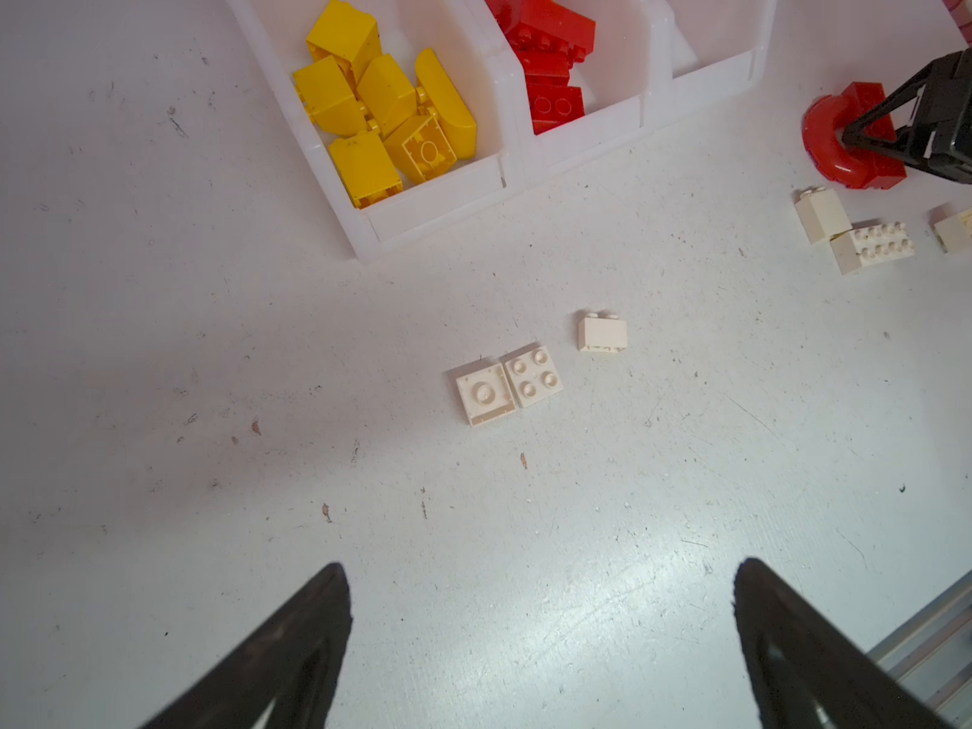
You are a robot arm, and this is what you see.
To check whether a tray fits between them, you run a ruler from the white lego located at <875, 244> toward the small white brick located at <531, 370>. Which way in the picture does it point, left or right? left
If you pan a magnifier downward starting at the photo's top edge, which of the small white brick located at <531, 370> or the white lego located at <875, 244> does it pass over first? the white lego
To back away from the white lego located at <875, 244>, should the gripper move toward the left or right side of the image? left
